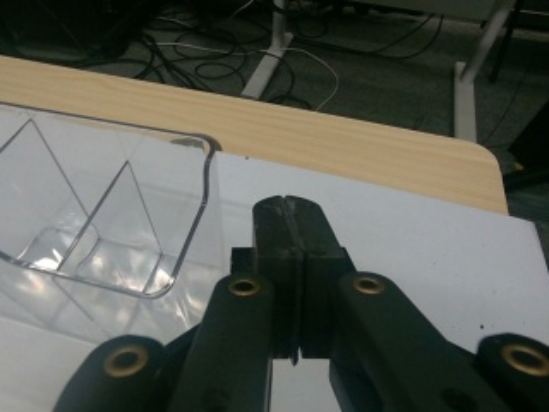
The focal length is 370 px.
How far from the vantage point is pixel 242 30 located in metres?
1.646

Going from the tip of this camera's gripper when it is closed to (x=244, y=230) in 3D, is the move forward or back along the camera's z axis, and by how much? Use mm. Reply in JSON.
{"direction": "forward", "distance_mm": 124}

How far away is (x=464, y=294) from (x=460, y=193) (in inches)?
4.15

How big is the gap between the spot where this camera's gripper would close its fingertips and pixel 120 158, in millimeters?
101

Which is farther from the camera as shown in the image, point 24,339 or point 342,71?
point 342,71

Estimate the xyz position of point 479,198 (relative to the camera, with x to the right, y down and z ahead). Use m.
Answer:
(0.156, -0.006, 0.295)

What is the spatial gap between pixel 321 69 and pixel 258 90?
30.4 centimetres

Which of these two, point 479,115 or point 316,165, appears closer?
point 316,165

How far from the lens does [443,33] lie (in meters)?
1.697

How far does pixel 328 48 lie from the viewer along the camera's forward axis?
1.589 meters

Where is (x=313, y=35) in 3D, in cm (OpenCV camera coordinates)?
(16.7, -75.1, 164.9)

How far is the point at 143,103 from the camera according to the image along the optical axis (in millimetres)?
348

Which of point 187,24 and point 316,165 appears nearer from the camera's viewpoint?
point 316,165

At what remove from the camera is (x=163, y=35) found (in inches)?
63.21

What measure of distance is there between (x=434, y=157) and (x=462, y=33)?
5.609 ft

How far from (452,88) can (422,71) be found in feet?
0.450

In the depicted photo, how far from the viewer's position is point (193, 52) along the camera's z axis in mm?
1527

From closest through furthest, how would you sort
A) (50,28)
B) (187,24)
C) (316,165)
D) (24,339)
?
(24,339), (316,165), (50,28), (187,24)

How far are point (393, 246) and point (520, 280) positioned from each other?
0.239 feet

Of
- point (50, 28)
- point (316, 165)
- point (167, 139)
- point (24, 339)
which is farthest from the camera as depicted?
point (50, 28)

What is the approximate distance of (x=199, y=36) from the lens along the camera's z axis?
5.268ft

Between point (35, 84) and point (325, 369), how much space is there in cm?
37.7

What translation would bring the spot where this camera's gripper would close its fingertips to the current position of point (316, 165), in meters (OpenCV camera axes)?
(0.033, -0.039, 0.197)

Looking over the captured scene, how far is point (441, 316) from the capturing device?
210mm

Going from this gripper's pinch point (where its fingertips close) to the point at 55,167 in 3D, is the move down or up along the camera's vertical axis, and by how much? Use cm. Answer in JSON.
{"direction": "up", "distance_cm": 2.6}

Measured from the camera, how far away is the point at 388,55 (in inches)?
61.86

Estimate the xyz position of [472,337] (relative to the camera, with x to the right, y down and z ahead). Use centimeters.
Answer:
(10.5, 7.0, 20.4)
